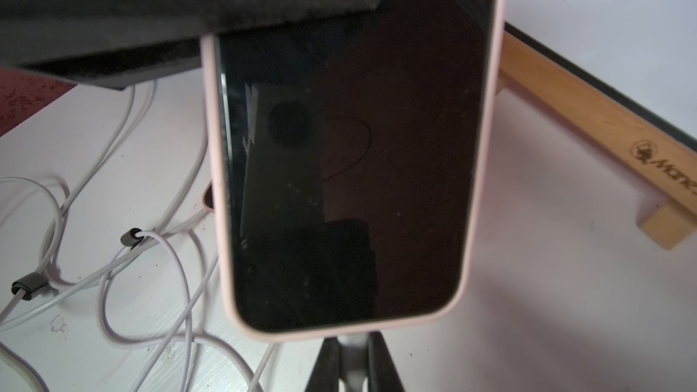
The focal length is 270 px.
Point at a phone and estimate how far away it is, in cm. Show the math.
Location: (348, 106)
Edges: (210, 159), (488, 139)
Size in the image = √((488 − 210)² + (159 − 139)²) = 279 px
Real size ≈ 7.7 cm
Depth = focal length × real size / size in the image = 270 × 7.7 / 279 = 7.5 cm
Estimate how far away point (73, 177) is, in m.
0.30
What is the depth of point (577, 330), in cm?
15.9
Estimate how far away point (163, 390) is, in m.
0.19
